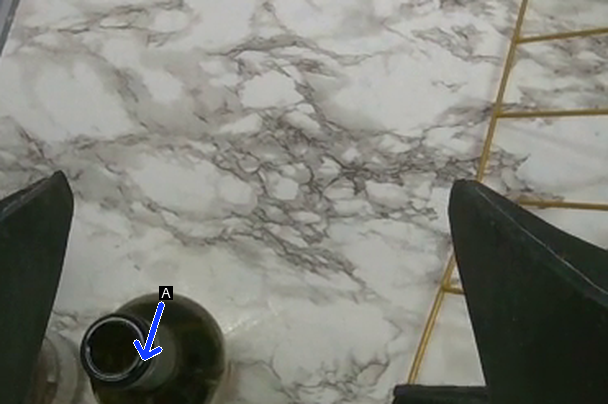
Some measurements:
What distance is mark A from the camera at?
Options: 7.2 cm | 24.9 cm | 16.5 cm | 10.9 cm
24.9 cm
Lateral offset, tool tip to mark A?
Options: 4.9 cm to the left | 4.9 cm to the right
4.9 cm to the left
